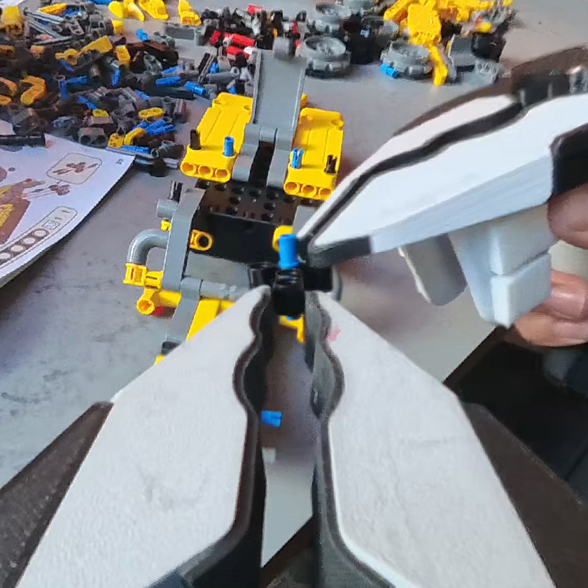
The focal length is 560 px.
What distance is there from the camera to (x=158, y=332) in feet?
0.769

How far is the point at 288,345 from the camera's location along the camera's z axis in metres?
0.237

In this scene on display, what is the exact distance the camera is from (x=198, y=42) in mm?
432

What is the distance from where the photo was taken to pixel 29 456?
187 millimetres

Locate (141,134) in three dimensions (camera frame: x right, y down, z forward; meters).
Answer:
(-0.086, -0.086, 0.327)

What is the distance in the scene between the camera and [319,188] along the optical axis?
0.878ft

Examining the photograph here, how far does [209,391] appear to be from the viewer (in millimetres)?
96

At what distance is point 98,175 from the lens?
300mm

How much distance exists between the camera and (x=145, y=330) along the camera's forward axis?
0.768ft

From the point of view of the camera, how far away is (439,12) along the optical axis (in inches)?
21.37
